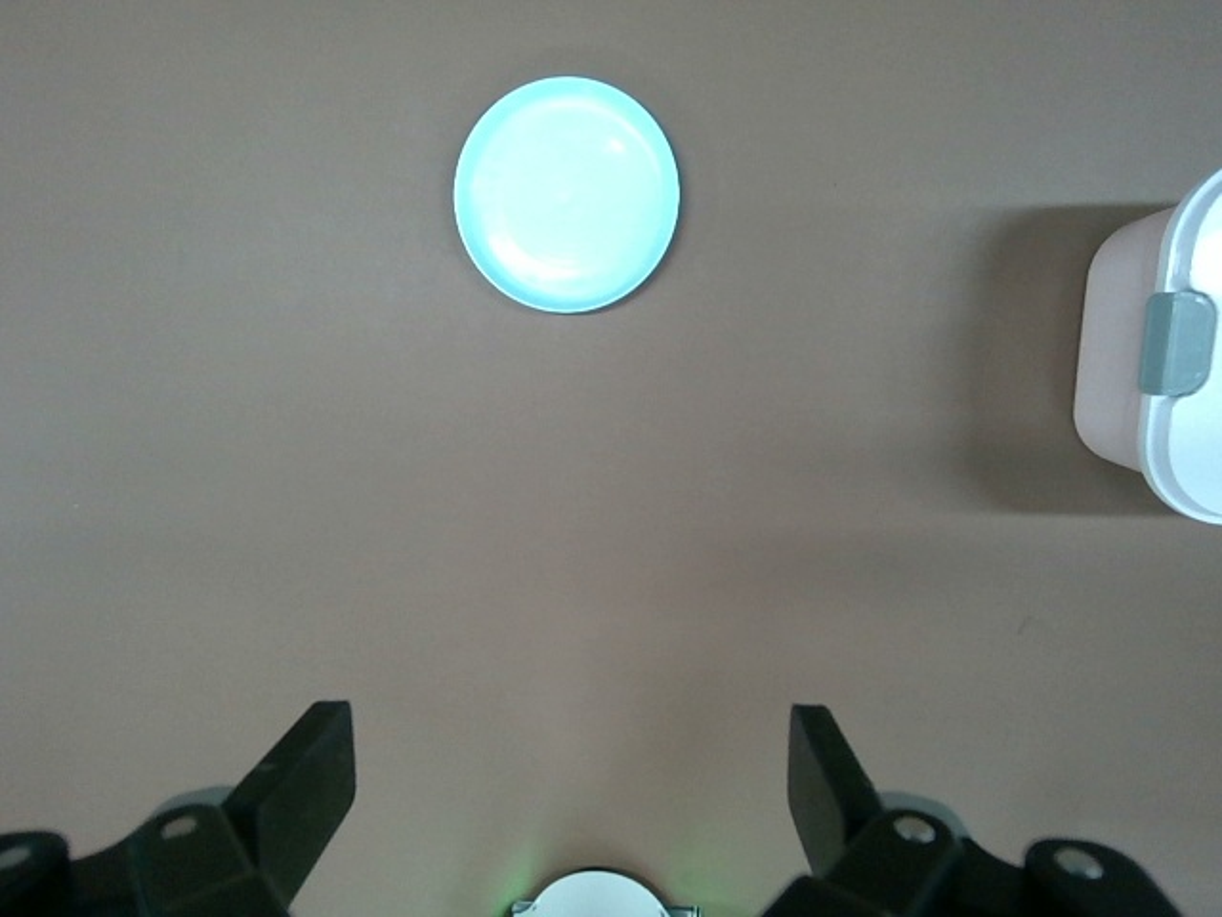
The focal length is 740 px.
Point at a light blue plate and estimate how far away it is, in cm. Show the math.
Pixel: (566, 180)
Opposite edges: (567, 77), (567, 312)
Span in pixels = 312 - 77 = 235 px
Real span ~ 18.6 cm
Distance from the camera = focal length * real span / span in pixels = 740 * 18.6 / 235 = 58.6 cm
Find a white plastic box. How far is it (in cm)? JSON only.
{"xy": [1148, 402], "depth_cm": 48.3}
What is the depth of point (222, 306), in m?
0.652
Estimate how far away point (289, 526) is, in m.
0.684
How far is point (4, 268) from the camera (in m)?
0.657
